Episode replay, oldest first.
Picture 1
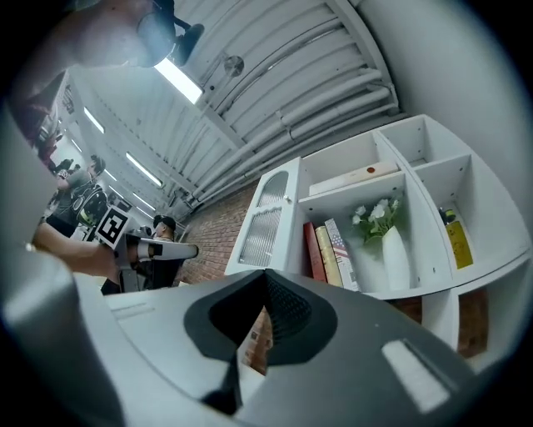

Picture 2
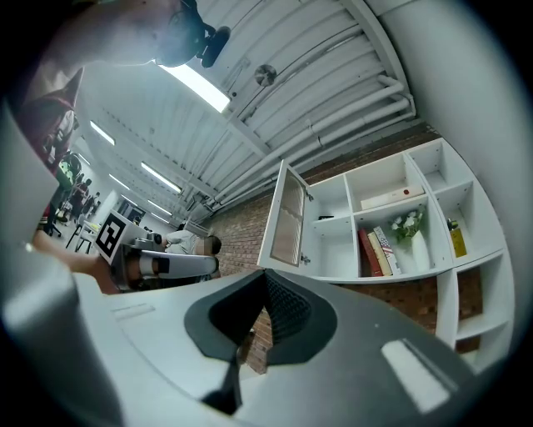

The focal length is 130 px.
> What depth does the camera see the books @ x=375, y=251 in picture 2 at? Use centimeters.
47.1
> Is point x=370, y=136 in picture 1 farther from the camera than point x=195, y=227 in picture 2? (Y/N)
N
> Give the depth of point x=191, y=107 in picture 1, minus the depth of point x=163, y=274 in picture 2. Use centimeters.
104.4
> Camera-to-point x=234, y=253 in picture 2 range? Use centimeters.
177.9
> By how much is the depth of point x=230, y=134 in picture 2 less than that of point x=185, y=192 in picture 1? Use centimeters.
144.5
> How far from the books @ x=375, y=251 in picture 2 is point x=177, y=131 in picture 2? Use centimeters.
289.7
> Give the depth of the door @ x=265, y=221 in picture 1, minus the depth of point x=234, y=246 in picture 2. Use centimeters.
-133.3
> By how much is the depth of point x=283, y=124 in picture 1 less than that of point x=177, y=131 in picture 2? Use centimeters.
67.3
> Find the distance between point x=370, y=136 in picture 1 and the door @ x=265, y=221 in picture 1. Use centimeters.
64.5
